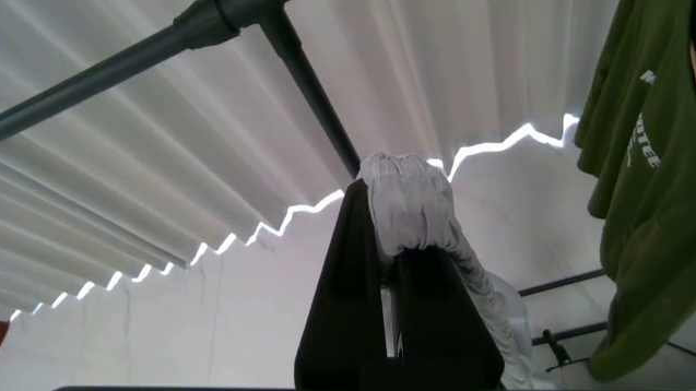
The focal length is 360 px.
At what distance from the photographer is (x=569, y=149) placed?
4.308 feet

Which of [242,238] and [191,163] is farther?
[242,238]

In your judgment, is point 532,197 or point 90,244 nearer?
point 532,197

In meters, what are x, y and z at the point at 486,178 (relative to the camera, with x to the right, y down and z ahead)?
(0.540, -0.065, 1.376)

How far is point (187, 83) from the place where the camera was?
1053 millimetres

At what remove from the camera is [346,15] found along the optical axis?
38.38 inches

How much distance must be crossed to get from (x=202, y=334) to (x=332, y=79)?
115.1 centimetres

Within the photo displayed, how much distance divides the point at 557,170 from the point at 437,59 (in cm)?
61.8

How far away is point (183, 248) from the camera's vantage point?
1660 mm

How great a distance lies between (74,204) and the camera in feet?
4.33

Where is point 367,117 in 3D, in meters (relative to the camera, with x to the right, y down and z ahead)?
(0.071, -0.278, 1.269)

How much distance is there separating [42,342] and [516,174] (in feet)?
7.87

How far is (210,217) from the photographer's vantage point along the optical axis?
1.53 metres

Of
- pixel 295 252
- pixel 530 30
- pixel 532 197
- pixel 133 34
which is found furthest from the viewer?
pixel 295 252

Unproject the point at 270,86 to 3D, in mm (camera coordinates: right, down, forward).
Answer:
(-243, -341, 1110)

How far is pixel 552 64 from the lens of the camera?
115.9 cm

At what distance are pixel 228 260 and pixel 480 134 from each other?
1.23m

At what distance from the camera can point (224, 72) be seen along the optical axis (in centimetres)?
104.7

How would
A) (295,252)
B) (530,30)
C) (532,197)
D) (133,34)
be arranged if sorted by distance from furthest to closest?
(295,252), (532,197), (530,30), (133,34)

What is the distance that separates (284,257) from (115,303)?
3.115 ft

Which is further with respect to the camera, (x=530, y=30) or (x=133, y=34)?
(x=530, y=30)

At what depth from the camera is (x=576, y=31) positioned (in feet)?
3.49

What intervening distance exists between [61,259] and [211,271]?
2.305 feet
